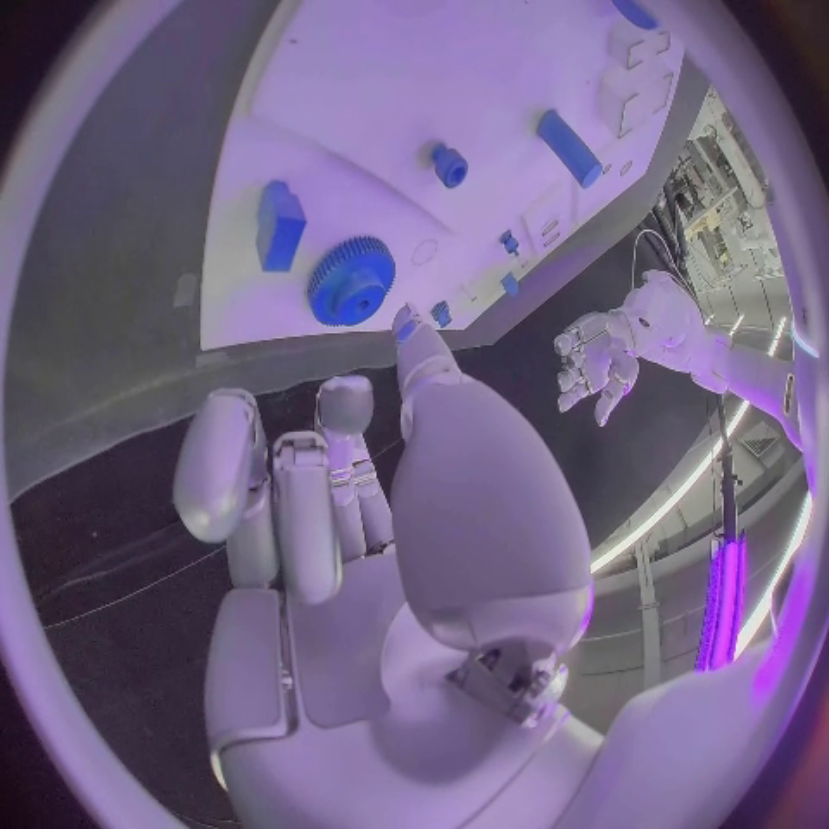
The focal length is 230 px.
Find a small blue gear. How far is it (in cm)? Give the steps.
Location: (353, 280)
Endpoints: (323, 323), (378, 240)
Apparent span = sqrt((378 - 323)^2 + (323 - 240)^2) = 100 px
Actual span: about 5.6 cm
Depth = focal length * actual span / apparent span = 230 * 5.6 / 100 = 12.9 cm
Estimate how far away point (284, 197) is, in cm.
6.5
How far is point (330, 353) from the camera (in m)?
0.233
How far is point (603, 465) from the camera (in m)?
0.901
